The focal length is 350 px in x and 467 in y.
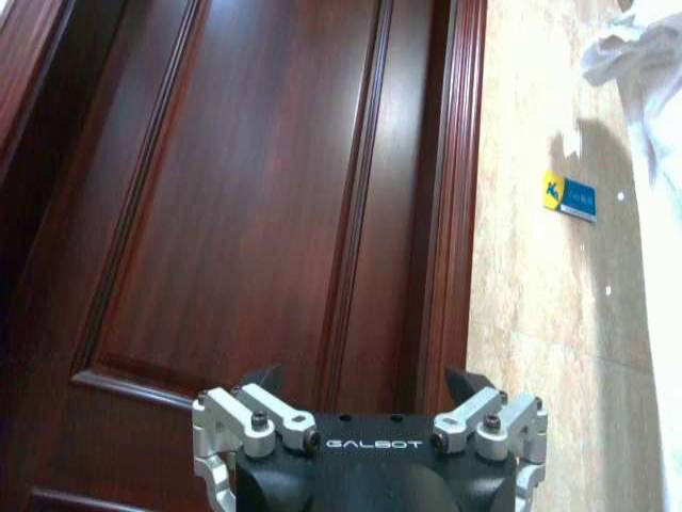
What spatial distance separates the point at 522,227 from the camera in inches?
26.60

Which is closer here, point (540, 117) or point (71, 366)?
point (71, 366)

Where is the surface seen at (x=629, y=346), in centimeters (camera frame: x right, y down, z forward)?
(53.6, 12.0, 65.9)

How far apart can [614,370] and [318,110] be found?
0.698m

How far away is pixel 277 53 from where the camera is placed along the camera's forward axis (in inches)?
30.75

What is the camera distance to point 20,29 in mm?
566

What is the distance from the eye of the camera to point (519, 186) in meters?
0.696

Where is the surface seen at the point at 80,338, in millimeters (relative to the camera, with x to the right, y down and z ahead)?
(-441, 96, 575)

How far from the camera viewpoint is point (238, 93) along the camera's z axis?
741 mm

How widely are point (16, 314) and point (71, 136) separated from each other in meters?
0.249

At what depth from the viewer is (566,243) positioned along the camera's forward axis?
0.685m

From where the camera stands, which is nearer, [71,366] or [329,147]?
[71,366]

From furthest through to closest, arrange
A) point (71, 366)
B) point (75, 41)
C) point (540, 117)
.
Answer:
point (540, 117)
point (75, 41)
point (71, 366)

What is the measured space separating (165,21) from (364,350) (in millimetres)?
667

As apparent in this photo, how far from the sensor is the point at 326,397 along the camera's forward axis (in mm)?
637

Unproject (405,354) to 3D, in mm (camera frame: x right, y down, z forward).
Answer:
(109, 129, 646)

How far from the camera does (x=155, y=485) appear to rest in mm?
546

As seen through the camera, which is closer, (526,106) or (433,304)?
(433,304)

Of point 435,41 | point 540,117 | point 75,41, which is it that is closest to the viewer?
point 75,41

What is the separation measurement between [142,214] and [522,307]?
0.713 meters

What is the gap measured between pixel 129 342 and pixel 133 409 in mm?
84

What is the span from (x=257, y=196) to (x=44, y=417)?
0.434 m

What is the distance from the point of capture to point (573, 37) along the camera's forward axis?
0.815 metres
